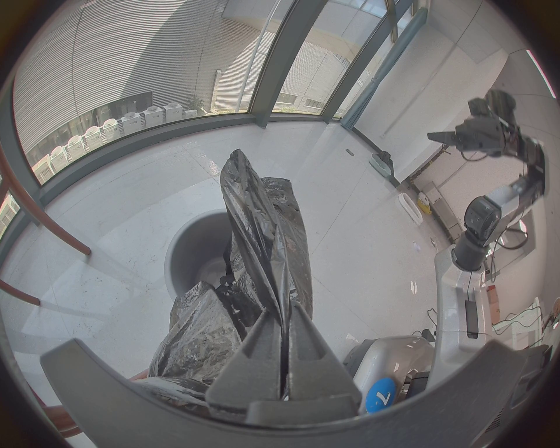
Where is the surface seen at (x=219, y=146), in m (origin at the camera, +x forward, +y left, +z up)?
(0.817, 0.358, 0.471)

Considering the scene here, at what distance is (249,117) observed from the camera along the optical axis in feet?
3.215

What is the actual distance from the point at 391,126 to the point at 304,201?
2627mm

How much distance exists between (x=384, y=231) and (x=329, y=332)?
864 millimetres

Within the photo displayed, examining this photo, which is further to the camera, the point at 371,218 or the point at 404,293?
the point at 371,218

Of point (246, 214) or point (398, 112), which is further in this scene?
point (398, 112)

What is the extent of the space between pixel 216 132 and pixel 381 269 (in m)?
1.355

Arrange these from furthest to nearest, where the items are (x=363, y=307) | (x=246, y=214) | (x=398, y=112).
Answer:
1. (x=398, y=112)
2. (x=363, y=307)
3. (x=246, y=214)

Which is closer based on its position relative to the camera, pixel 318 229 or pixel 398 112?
pixel 318 229

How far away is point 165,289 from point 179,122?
2.842 feet

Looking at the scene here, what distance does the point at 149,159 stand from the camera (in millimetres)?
576

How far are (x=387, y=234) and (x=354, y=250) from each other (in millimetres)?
473

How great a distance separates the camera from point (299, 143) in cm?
121.5

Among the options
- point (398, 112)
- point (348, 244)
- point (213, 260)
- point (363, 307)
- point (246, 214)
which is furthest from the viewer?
point (398, 112)

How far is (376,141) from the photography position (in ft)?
7.339

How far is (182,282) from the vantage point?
244 millimetres

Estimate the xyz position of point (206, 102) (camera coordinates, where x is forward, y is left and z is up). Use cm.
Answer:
(69.1, 43.2, 72.2)

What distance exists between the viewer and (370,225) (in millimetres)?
955

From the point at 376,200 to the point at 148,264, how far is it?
5.272 feet

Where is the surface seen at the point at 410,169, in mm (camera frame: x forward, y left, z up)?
(1659, -1851, 780)

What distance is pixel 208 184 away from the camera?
0.634 meters

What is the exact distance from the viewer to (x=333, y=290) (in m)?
0.580

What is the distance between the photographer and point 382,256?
827 mm
